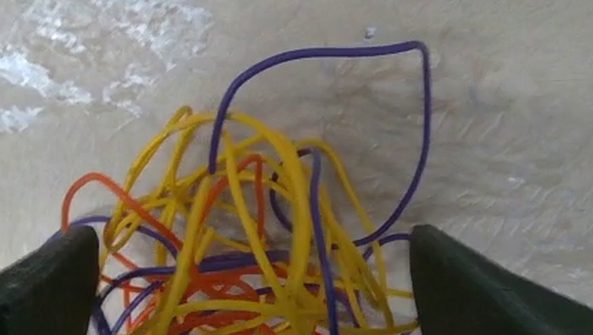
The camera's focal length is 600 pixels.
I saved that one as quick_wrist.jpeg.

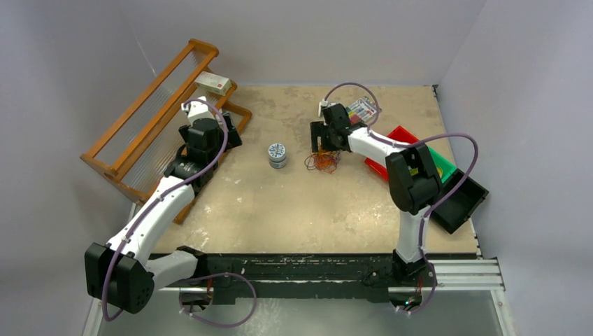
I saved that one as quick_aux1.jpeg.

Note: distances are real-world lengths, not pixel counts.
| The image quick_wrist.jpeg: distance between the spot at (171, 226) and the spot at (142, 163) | 0.021 meters |
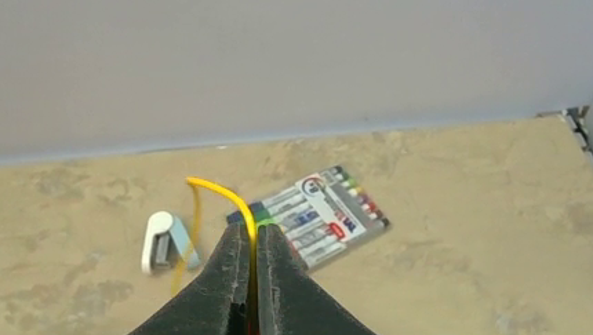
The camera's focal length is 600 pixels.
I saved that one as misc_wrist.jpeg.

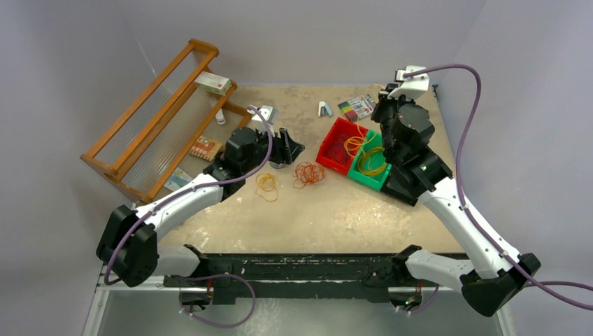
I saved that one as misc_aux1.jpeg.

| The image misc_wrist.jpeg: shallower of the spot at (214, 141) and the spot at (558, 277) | The spot at (558, 277) |
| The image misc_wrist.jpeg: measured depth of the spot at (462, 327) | 0.555 meters |
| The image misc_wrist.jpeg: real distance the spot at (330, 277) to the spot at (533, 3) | 0.342 meters |
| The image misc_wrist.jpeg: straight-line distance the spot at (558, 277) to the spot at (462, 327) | 0.111 meters |
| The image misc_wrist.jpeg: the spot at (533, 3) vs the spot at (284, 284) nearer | The spot at (284, 284) |
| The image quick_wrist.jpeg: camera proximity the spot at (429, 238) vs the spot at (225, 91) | The spot at (429, 238) |
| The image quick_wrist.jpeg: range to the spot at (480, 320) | 0.092 meters |
